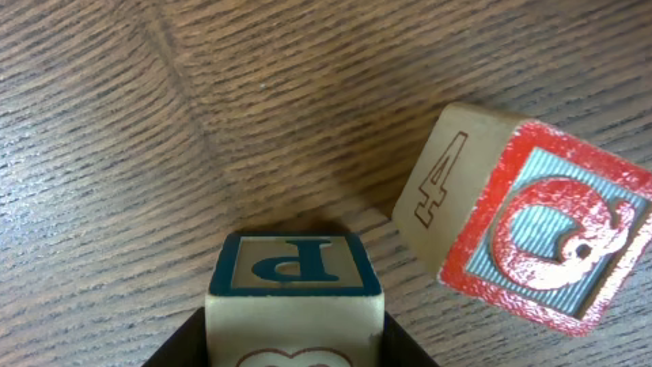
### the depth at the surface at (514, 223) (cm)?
7.1 cm

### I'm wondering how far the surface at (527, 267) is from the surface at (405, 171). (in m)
0.034 m

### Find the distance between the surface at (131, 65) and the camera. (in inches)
3.4 in

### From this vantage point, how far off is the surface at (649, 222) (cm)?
7.3 cm

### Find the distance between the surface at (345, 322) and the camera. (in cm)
7.4 cm

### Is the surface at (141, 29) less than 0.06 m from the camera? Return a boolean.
False

